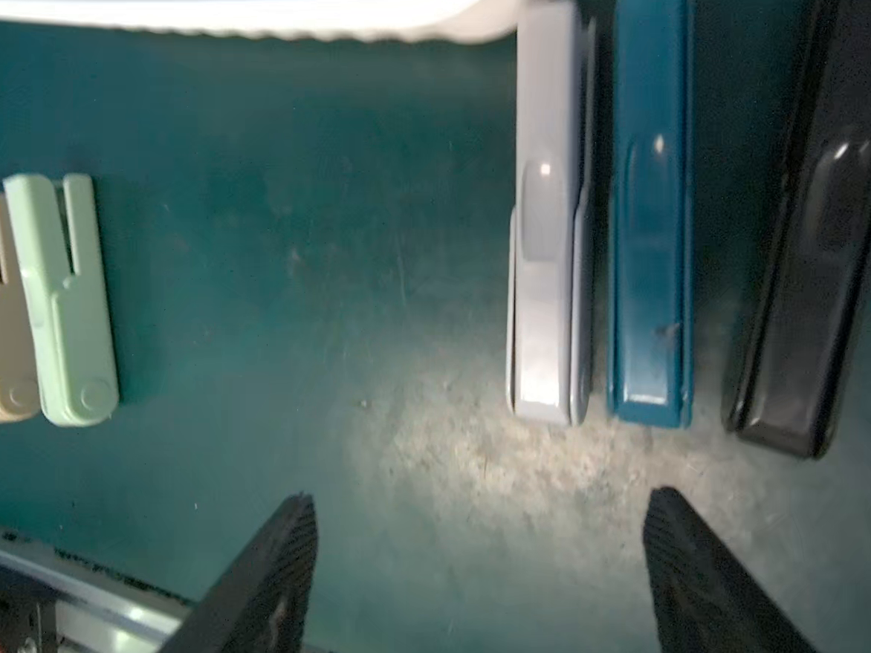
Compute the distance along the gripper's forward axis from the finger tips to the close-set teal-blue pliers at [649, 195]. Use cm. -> Close to 9 centimetres.
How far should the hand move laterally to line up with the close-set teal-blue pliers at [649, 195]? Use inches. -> I'd say 2 inches to the right.
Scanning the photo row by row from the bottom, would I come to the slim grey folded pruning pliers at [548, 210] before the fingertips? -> No.
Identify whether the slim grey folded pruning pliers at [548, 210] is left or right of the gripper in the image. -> Right, I think.
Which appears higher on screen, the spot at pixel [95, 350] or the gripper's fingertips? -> In the image, the spot at pixel [95, 350] appears higher than the gripper's fingertips.
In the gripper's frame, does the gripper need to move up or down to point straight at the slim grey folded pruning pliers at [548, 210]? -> In the gripper frame, pointing straight at the slim grey folded pruning pliers at [548, 210] requires the gripper to move up.
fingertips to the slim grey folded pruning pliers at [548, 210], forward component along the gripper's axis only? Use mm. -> The slim grey folded pruning pliers at [548, 210] is 106 millimetres ahead.
